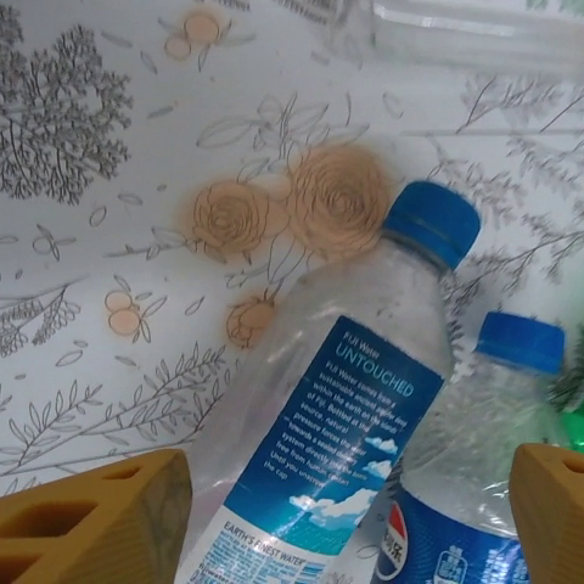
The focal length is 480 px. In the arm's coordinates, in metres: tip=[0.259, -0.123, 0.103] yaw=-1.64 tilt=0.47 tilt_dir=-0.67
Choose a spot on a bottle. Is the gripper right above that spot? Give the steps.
Bottle: at (292, 459)
Going straight down, the gripper lands at: (311, 413)
Offset right in the picture ≈ -0.006 m
Offset up in the picture ≈ -0.012 m
Picture right, in the arm's axes = (cos(yaw), sin(yaw)) = (cos(-1.64), sin(-1.64)) = (-0.069, -0.998)
Picture up, in the arm's axes = (-sin(yaw), cos(yaw)) = (0.998, -0.069)
Move = offset right × picture right + offset up × picture up = -0.006 × (-0.069, -0.998) + (-0.012) × (0.998, -0.069) = (-0.012, 0.007) m
Target = tip + move = (0.259, -0.123) + (-0.012, 0.007) = (0.247, -0.116) m
Length of the move = √((-0.012)² + 0.007²) = 0.014 m
Lined up (within 0.02 m)? 0.014 < 0.02, so yes
